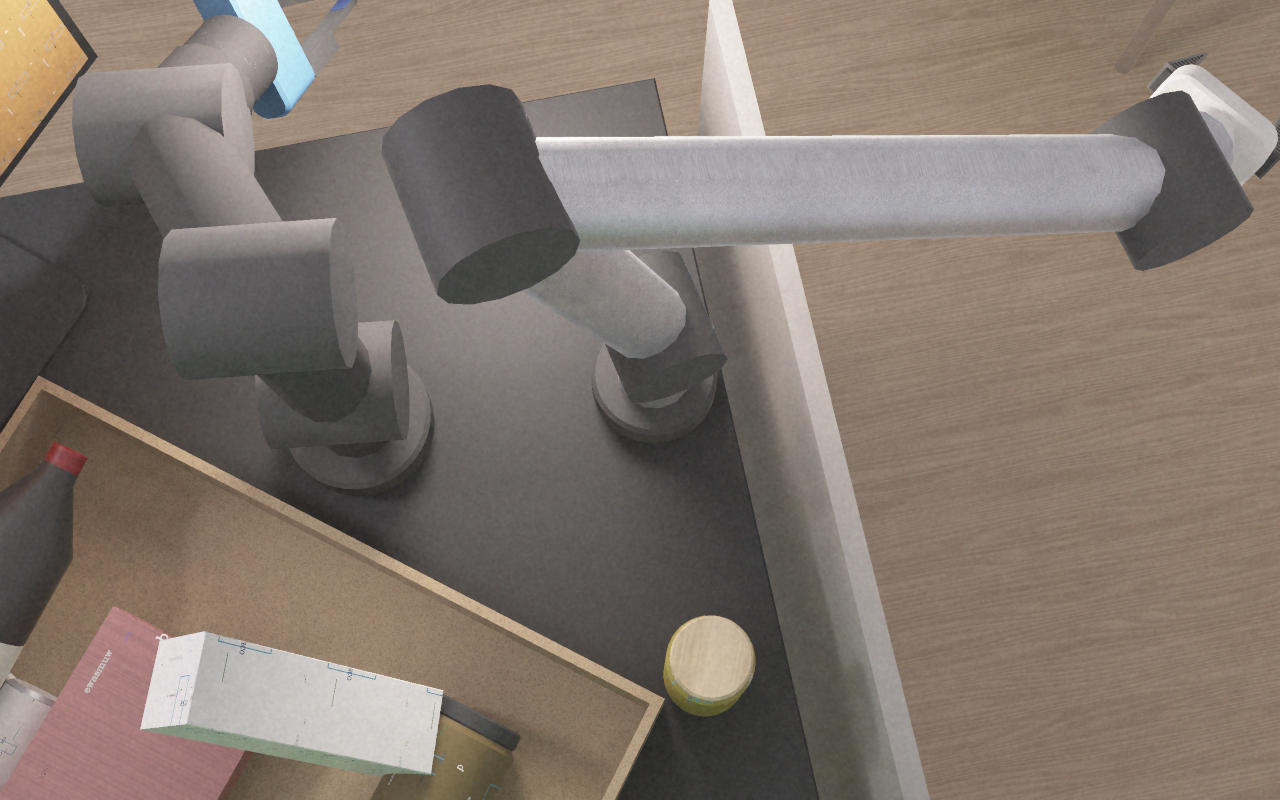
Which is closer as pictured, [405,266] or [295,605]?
[295,605]

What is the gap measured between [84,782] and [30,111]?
566 mm

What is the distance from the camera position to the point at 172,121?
1067 mm

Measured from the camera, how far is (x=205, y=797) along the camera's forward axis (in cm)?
119.4

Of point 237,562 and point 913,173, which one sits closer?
point 913,173

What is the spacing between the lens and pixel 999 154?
37.54 inches

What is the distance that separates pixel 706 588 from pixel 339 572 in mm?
321

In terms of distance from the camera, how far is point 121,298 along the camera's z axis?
137.8 cm

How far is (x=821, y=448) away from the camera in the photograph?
4.038ft

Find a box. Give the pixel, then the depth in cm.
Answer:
[291, 706], 109.8 cm

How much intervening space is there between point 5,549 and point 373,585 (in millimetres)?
299

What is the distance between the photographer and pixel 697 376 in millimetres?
1209

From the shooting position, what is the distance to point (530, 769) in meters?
1.259

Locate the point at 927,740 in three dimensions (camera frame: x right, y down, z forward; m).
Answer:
(0.418, 0.495, 2.171)

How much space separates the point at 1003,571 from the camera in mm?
2240

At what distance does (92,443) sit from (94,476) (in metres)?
0.031

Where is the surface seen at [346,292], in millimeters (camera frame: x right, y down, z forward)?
(-194, -71, 989)

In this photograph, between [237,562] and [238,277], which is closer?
[238,277]
